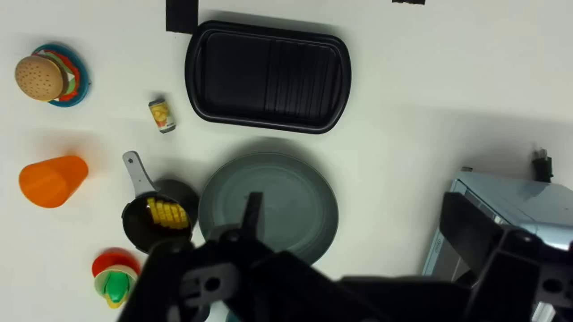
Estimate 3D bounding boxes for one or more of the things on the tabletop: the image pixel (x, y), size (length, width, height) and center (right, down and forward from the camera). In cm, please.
black tray: [235, 74], [25.2, 15.1, 2.4], [-2.9, -13.0, 52.3] cm

